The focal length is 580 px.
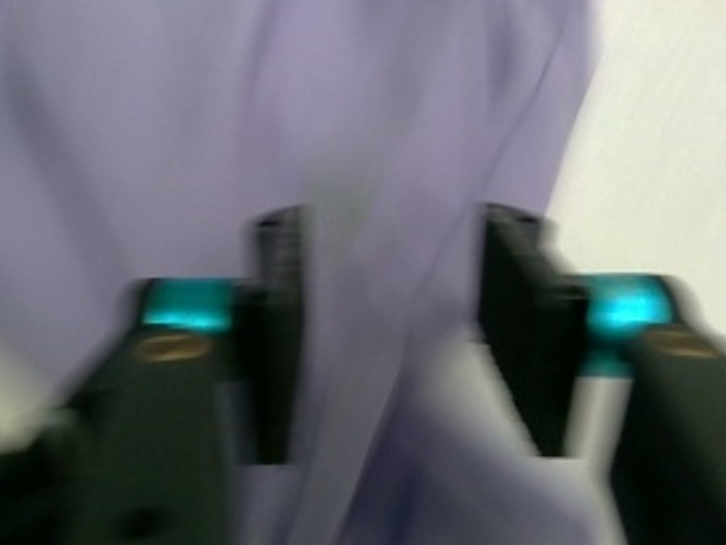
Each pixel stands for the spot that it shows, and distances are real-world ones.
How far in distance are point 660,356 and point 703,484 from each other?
20 millimetres

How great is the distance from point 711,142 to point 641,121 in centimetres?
1.8

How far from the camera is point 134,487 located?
53 mm

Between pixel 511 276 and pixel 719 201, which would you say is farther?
pixel 719 201

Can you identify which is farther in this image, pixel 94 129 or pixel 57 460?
pixel 94 129

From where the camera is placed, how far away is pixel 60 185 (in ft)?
0.51

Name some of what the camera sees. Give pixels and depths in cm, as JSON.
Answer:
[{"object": "shorts", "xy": [113, 102], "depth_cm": 16.5}]

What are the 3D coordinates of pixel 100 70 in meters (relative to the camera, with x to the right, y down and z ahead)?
(-0.076, -0.058, 0.167)

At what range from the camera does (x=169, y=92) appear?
166 millimetres

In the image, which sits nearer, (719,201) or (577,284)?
(577,284)

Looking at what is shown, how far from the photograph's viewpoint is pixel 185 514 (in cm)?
5.0

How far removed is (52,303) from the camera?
0.462 ft

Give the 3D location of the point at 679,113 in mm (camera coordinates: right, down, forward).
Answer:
(86, -43, 161)

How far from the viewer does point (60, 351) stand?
5.49 inches

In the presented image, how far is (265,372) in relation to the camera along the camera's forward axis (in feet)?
0.28

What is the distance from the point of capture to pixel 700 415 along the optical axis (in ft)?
0.21

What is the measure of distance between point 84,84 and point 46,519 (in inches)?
5.73
